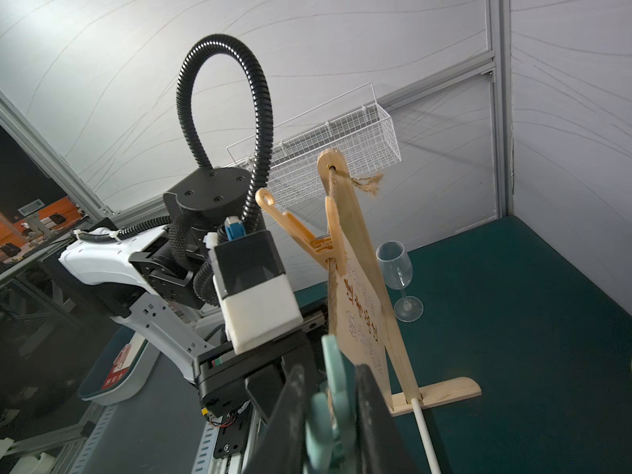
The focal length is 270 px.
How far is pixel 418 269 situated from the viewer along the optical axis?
71.8 cm

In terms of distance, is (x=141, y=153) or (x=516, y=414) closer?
(x=516, y=414)

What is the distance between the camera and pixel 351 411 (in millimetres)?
76

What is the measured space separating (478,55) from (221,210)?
2.039 feet

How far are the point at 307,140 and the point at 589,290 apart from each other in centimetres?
64.7

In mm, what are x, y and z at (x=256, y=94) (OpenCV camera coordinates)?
(-37, -83, 166)

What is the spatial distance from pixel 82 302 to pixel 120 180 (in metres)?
0.366

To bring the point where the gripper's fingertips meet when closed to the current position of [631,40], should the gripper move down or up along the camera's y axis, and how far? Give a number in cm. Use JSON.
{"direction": "up", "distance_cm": 27.6}

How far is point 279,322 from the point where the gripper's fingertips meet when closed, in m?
0.046

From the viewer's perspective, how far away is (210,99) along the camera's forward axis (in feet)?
1.908

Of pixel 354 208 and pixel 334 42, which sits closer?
pixel 354 208

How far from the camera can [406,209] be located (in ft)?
2.361

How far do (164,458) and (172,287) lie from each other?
52.1 centimetres

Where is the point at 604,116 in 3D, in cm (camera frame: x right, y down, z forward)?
(42.8, -16.7, 37.1)

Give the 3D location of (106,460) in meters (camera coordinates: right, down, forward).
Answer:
(-0.488, 0.487, 0.657)

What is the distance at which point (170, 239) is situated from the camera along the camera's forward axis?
23.9cm

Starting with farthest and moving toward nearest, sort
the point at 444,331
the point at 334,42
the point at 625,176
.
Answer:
the point at 444,331 > the point at 334,42 > the point at 625,176

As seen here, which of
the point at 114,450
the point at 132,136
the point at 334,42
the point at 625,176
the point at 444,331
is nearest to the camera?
the point at 625,176

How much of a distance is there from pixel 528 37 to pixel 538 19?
3.5cm

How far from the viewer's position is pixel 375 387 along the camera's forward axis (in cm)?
8.2

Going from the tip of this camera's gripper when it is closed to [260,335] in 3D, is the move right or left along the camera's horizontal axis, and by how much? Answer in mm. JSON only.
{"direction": "left", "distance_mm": 32}

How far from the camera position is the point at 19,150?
25.90 inches

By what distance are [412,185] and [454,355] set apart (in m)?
0.384

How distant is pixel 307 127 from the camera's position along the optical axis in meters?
0.612

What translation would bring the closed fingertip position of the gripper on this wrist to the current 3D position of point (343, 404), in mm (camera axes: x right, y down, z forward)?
(3, -5, -20)

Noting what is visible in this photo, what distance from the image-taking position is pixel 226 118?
60.3 cm

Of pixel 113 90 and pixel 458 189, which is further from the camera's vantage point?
pixel 458 189
